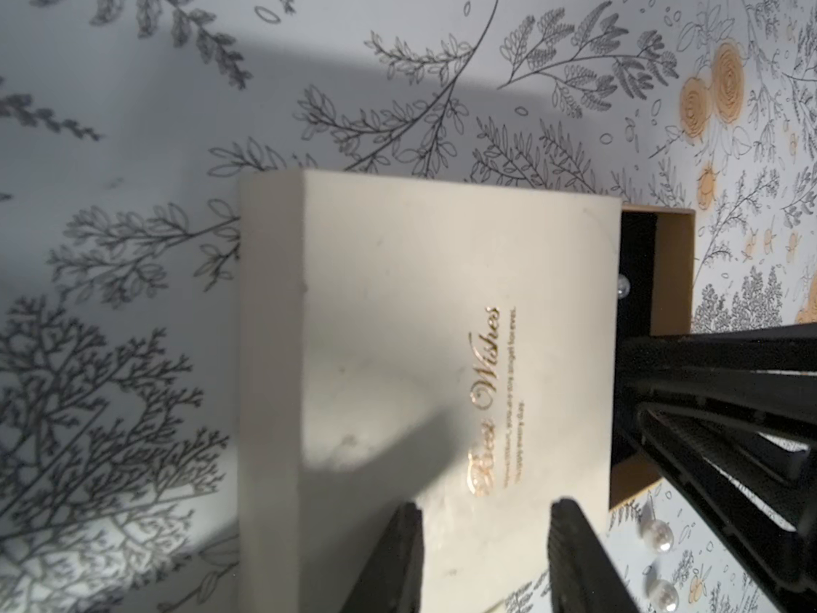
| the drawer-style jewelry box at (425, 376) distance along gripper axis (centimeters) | 1.2 |
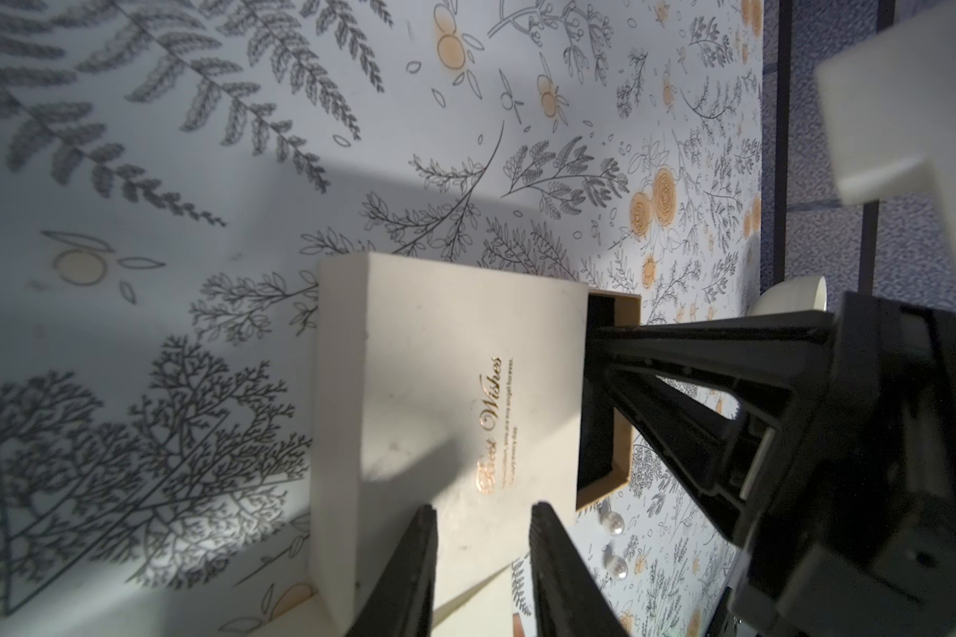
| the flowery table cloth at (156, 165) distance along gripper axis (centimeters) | 2.7 |
